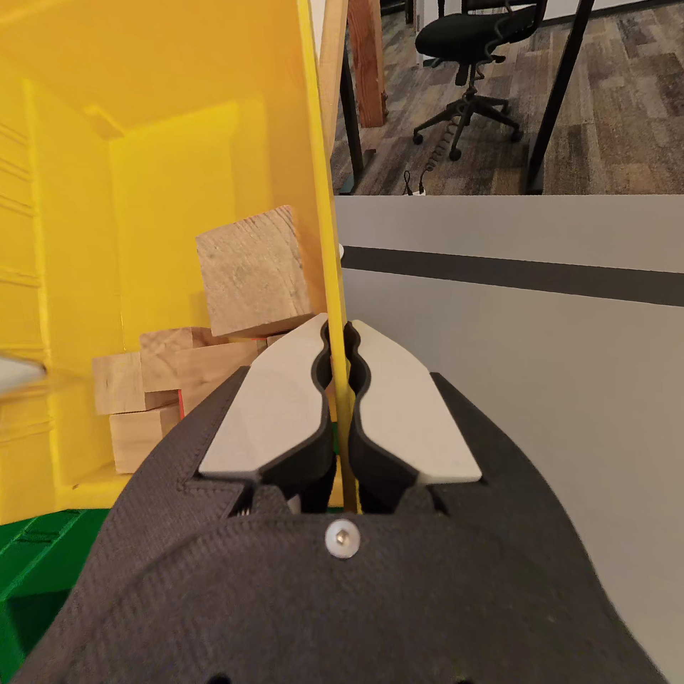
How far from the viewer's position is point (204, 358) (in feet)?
0.541

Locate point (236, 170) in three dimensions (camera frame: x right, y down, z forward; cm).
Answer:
(-7.5, -12.1, 20.3)

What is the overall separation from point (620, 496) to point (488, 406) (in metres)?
0.101

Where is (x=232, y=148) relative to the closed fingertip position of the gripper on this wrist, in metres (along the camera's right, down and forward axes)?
(-0.078, -0.127, 0.060)

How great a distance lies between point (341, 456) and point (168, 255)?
197 mm

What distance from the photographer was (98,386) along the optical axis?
18.9cm

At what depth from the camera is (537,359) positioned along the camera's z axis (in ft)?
0.912

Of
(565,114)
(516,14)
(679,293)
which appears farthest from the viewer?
(565,114)

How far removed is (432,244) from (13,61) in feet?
1.309

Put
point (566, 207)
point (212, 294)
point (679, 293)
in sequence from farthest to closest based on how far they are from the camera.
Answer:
point (566, 207) > point (679, 293) > point (212, 294)

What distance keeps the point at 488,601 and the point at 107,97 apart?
0.318 metres

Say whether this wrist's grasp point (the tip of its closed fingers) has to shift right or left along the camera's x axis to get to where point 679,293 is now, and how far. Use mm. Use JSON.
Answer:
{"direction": "right", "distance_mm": 335}

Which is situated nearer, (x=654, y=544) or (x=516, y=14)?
(x=654, y=544)

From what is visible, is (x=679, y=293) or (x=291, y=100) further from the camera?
(x=679, y=293)

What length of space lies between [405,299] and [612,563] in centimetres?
27.8

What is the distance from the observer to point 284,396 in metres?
0.083

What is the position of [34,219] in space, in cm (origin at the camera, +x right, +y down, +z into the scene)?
(-19.3, -7.7, 18.1)

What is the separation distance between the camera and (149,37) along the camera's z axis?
17.2cm

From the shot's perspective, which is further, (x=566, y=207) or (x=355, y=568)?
(x=566, y=207)

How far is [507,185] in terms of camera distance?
61.40 inches

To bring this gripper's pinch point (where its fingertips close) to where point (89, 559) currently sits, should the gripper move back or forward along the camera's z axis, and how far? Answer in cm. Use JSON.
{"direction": "back", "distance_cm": 9.4}

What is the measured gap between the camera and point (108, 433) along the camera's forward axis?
0.678 feet

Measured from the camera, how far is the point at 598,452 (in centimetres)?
22.6

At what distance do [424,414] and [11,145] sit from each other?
27.8 cm

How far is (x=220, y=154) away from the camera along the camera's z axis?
0.674 feet

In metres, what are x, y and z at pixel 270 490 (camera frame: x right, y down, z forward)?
(-0.015, 0.031, 0.059)

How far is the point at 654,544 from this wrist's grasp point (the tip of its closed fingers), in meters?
0.257
